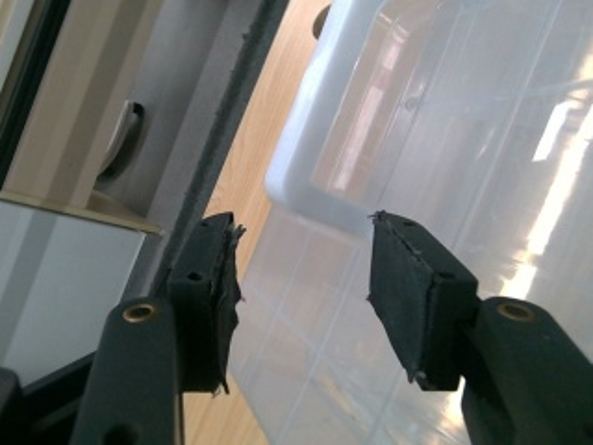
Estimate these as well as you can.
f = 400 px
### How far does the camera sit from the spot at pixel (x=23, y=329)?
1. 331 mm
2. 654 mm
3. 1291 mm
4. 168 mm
3. 1291 mm

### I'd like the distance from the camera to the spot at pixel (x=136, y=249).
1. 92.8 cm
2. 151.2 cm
2. 151.2 cm

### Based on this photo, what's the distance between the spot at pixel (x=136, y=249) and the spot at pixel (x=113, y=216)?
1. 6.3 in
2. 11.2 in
1. 6.3 in

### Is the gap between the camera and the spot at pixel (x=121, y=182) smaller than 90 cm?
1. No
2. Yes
1. No

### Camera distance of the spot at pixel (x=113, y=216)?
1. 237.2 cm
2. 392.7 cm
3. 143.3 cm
3. 143.3 cm

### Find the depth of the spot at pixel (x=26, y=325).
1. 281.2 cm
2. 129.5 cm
2. 129.5 cm

